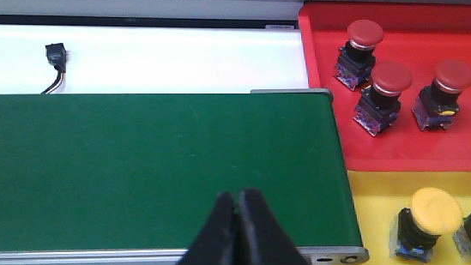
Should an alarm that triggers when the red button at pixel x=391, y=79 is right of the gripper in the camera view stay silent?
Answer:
No.
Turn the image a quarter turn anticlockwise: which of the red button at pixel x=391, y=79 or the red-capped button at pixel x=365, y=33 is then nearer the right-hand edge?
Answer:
The red button.
